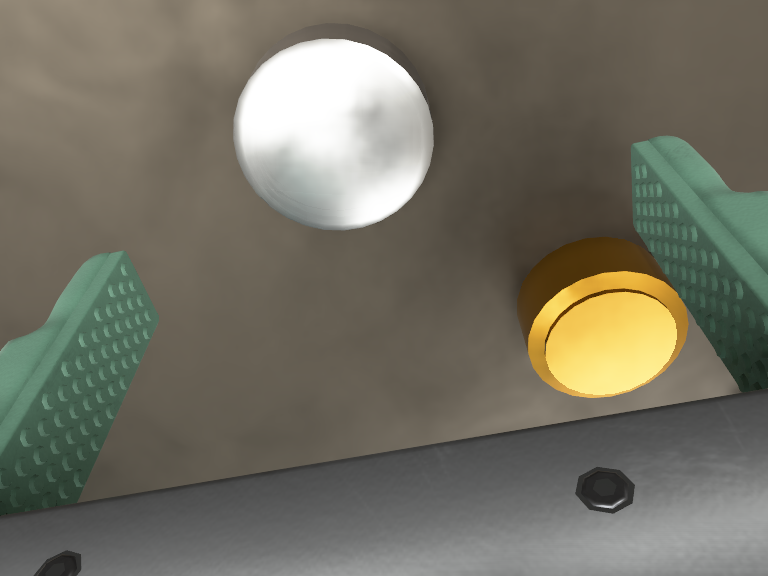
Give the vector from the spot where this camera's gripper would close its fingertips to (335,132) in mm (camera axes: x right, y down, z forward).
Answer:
(-12, -31, 36)

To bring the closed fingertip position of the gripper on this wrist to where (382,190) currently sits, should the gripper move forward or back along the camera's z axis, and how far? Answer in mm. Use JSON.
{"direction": "forward", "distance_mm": 45}

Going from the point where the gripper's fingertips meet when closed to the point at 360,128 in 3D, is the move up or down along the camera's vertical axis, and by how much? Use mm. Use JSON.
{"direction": "up", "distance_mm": 32}

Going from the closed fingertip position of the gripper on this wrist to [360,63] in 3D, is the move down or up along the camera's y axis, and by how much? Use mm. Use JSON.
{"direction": "up", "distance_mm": 47}

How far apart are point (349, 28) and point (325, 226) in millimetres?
56

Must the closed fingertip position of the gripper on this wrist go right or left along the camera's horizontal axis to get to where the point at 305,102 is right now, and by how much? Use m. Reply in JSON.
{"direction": "left", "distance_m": 0.020}

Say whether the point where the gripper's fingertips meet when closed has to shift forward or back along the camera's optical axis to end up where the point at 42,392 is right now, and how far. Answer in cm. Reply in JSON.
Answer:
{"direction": "back", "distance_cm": 3.7}

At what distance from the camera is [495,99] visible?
0.204 metres

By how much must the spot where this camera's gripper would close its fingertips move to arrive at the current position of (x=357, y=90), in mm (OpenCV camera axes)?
(-6, -41, 30)

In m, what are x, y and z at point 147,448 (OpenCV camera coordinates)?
(-0.097, 0.066, 0.282)

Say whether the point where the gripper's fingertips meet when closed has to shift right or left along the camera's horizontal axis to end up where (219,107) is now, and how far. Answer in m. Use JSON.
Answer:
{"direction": "left", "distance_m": 0.048}

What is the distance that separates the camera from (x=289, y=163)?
19.3cm

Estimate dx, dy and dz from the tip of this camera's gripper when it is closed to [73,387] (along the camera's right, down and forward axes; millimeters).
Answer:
(-54, 29, -29)

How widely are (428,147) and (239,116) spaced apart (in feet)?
0.172

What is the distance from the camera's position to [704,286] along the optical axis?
0.369 ft

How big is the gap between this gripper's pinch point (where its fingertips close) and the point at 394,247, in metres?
0.079

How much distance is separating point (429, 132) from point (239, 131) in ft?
0.172

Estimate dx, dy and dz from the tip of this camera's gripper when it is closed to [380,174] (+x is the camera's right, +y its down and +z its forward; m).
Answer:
(0.000, -0.021, 0.043)

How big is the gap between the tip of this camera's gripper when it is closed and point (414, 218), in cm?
7.5

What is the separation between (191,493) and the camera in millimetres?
68
